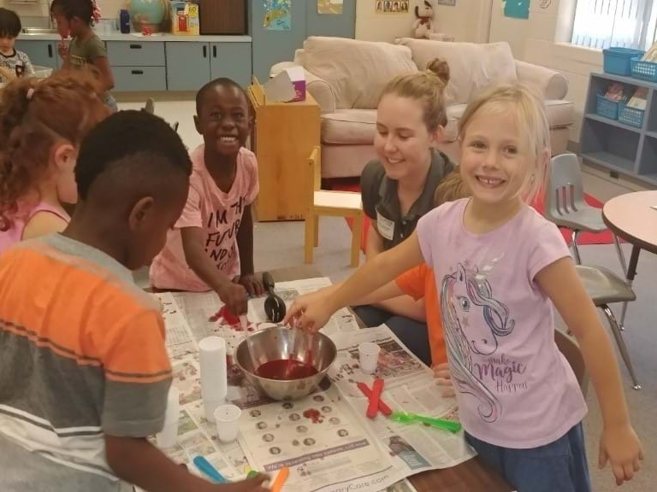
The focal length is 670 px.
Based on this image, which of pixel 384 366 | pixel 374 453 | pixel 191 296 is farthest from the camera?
pixel 191 296

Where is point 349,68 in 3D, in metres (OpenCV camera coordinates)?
(0.16, -1.32, 5.00)

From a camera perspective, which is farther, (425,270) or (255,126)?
(255,126)

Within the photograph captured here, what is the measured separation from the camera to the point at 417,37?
7.41 m

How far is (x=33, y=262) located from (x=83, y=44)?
3446mm

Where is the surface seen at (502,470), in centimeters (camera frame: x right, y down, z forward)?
(31, 40, 120)

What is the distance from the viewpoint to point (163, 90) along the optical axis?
720cm

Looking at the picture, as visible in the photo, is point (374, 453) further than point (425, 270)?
No

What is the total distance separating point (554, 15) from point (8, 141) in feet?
17.9

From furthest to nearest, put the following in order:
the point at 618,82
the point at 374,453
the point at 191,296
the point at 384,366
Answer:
the point at 618,82
the point at 191,296
the point at 384,366
the point at 374,453

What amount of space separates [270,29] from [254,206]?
3.55 metres

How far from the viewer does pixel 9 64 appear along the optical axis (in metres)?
4.39

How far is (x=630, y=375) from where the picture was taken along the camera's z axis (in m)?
2.65

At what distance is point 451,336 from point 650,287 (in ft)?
8.53

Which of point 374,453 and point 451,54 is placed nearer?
point 374,453

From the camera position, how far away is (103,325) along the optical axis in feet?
2.57

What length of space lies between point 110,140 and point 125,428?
354 millimetres

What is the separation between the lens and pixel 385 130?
1764mm

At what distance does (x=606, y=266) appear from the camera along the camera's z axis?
3679 millimetres

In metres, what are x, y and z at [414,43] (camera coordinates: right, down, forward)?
(0.71, -1.68, 5.52)

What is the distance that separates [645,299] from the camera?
10.8 feet

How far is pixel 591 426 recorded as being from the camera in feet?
7.62

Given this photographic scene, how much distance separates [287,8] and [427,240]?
641 cm
